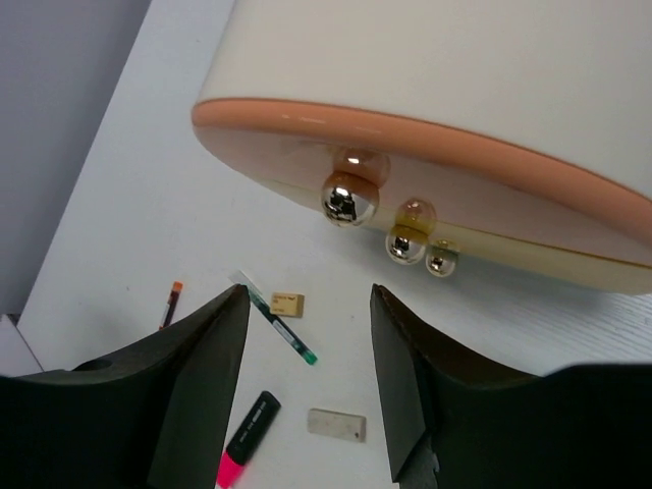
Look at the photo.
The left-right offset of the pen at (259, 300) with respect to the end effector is 6.7 cm left.
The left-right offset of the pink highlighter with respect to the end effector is 7.9 cm left.
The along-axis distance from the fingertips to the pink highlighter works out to 1.5 cm.
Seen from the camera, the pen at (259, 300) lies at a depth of 43.0 cm.
